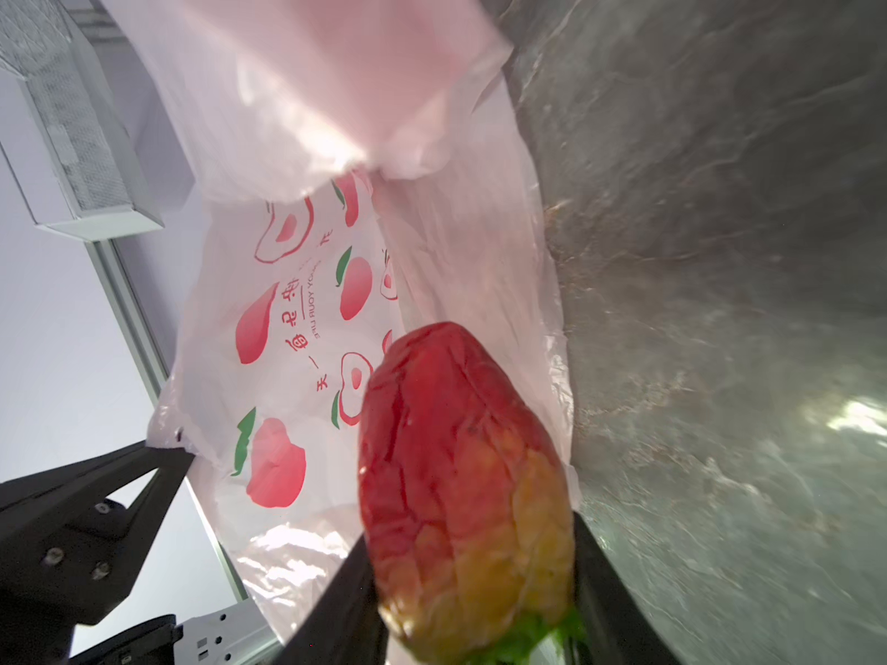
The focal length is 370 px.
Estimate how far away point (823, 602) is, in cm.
11.8
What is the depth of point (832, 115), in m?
0.083
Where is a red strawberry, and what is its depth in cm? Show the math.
Position in the image: (454, 489)
Edges: (360, 512), (566, 477)
Size in the image = sqrt((566 - 360)**2 + (512 - 477)**2) = 209 px
Actual size ~ 4.2 cm
Distance from the camera = focal length * actual size / size in the image = 370 * 4.2 / 209 = 7.4 cm
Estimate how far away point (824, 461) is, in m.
0.105
